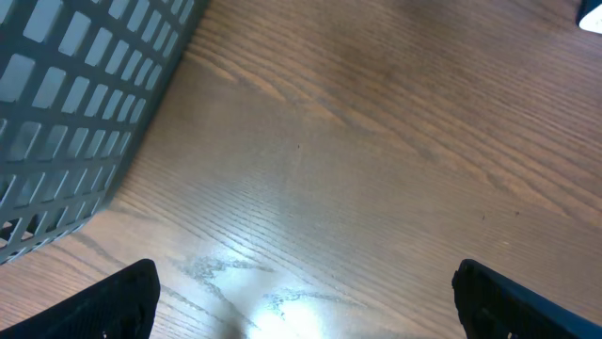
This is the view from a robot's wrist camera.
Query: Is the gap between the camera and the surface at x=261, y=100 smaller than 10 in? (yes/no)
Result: no
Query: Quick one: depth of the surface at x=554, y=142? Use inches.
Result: about 13.4 in
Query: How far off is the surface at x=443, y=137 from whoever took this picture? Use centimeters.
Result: about 34.4 cm
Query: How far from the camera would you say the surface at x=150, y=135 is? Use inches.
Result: about 13.9 in
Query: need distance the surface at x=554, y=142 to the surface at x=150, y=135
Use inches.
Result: about 18.1 in
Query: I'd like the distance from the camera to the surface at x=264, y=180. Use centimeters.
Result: about 35.0 cm
